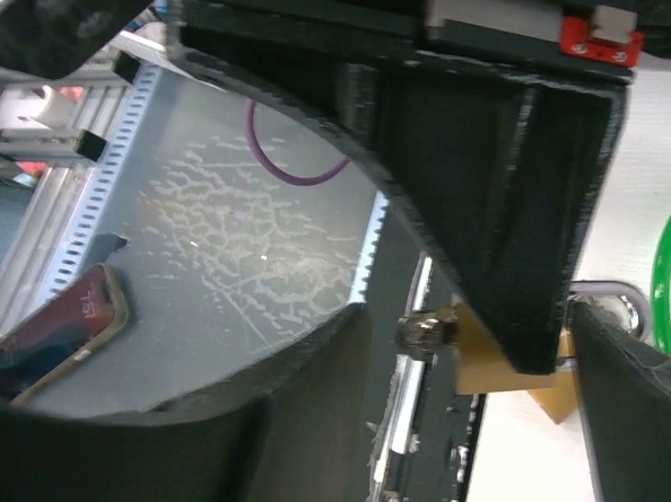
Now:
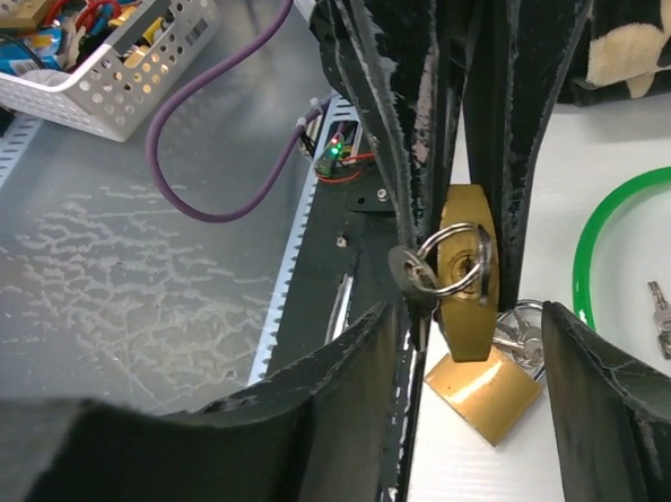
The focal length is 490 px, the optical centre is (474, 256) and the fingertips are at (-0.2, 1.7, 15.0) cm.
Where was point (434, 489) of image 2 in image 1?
[501, 452]
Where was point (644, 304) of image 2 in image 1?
out of view
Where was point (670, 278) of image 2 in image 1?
out of view
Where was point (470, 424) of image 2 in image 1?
[535, 400]
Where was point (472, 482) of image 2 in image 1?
[537, 451]
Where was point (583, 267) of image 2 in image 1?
[667, 253]
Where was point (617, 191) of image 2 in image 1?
out of view
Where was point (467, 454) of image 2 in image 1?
[535, 424]
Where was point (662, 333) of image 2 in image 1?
out of view
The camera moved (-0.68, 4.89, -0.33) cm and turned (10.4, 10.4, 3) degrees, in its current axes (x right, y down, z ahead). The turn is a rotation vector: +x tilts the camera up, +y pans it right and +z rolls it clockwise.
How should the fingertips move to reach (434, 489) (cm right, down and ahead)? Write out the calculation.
In image 1: (501, 452)
Lens distortion: small
Corrected for the turn = (501, 452) rotated by (-10.4, -10.4, -3) degrees = (424, 567)
Disparity in y = 567 - 489 = 78 px
Pixels from centre = 567 - 256 = 311 px
Depth = (focal length * move down - pixels from centre * move ahead) / disparity = (490 * 4.89 - 311 * (-0.33)) / 78 = (2396.1 - (-102.63)) / 78 = 2498.73 / 78 = 32.0 cm
Right of the camera = (x - centre x) * depth / focal length = (434 - 474) * 32.0 / 490 = -2.6 cm
Down from the camera = (y - centre y) * depth / focal length = (489 - 256) * 32.0 / 490 = 15.2 cm
From the fingertips = (right, down, depth) - fingertips = (-2.6, 15.2, 32.0) - (-0.2, 1.7, 15.0) = (-2.4, 13.5, 17.0) cm
Between the fingers? no
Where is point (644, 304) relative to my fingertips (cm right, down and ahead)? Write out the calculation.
In image 1: out of view, so can't triangulate
Depth ~ 35.6 cm
Right of the camera = (x - centre x) * depth / focal length = (644 - 474) * 35.6 / 490 = 12.4 cm
Down from the camera = (y - centre y) * depth / focal length = (304 - 256) * 35.6 / 490 = 3.5 cm
From the fingertips = (right, down, depth) - fingertips = (12.4, 3.5, 35.6) - (-0.2, 1.7, 15.0) = (12.6, 1.8, 20.6) cm
Between the fingers? no
